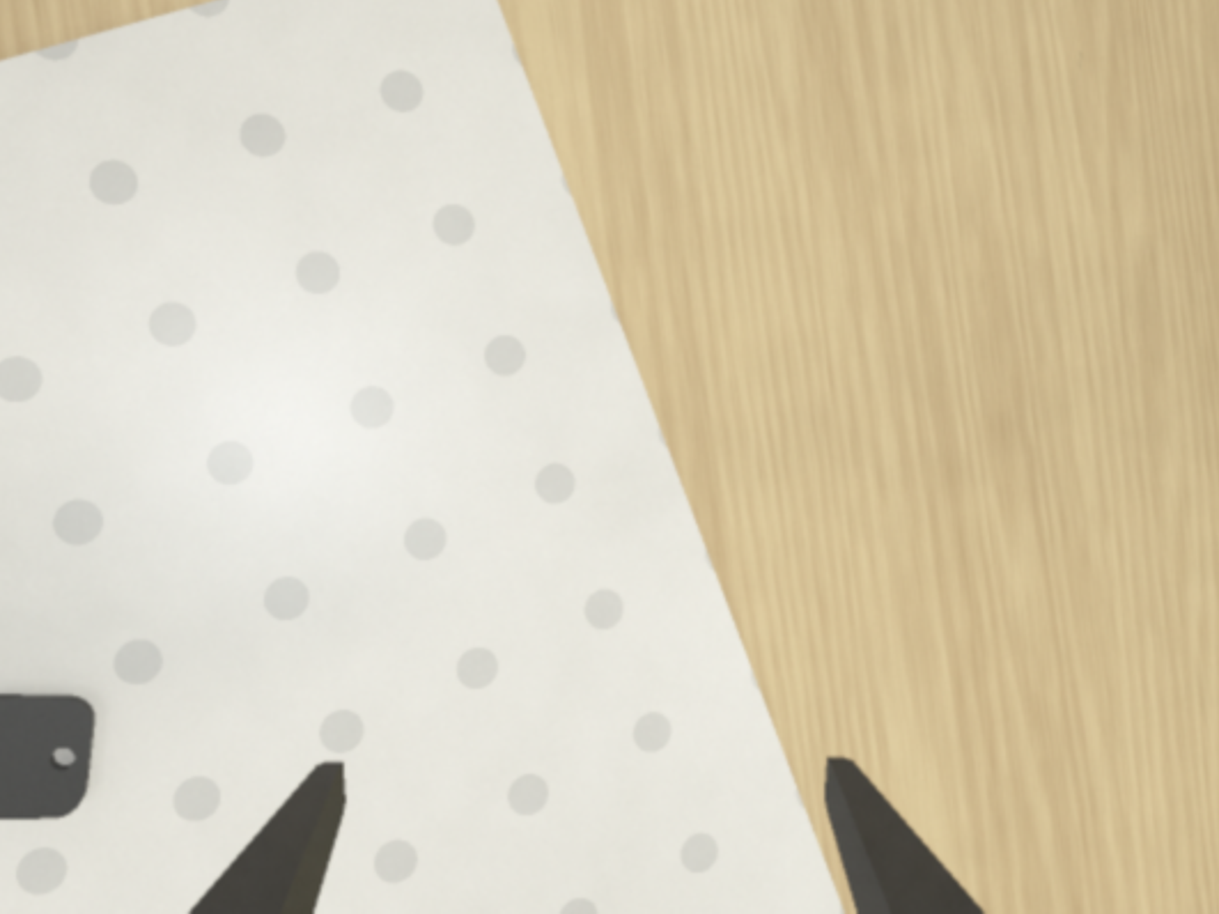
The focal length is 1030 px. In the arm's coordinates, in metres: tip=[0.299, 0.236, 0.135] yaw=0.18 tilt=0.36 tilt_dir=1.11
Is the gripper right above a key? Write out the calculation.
Key: pixel (3, 756)
Going straight down, the gripper lands at: (505, 642)
Error right in the image ≈ -0.090 m
Error up in the image ≈ -0.014 m
Image right, in the arm's axes = (cos(yaw), sin(yaw)) = (cos(0.18), sin(0.18)) = (0.984, 0.179)
Image up, in the arm's axes = (-sin(yaw), cos(yaw)) = (-0.179, 0.984)
Move = error right × image right + error up × image up = -0.090 × (0.984, 0.179) + (-0.014) × (-0.179, 0.984) = (-0.086, -0.030) m
New position = tip + move = (0.299, 0.236) + (-0.086, -0.030) = (0.213, 0.206) m
Length of the move = √((-0.086)² + (-0.030)²) = 0.091 m
Lined up (within 0.02 m)? 0.091 ≥ 0.02, so no
